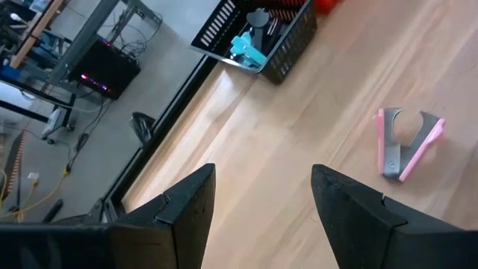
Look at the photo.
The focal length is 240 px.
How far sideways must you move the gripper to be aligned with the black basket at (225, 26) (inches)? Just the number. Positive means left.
1.4

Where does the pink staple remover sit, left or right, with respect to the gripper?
right

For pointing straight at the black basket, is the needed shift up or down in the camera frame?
up

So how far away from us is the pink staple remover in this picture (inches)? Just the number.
7.5

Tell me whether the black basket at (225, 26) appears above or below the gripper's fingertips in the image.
above

